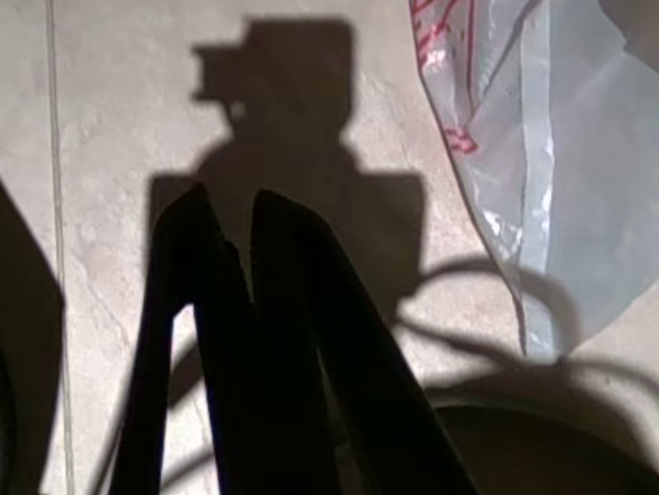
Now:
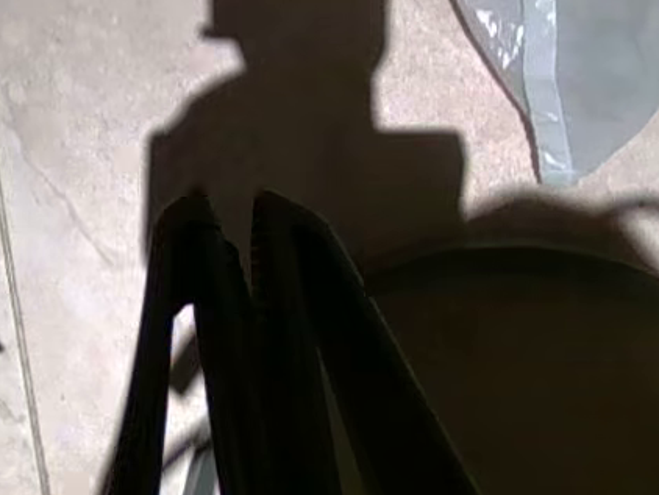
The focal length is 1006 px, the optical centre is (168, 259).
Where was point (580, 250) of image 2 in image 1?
[553, 416]
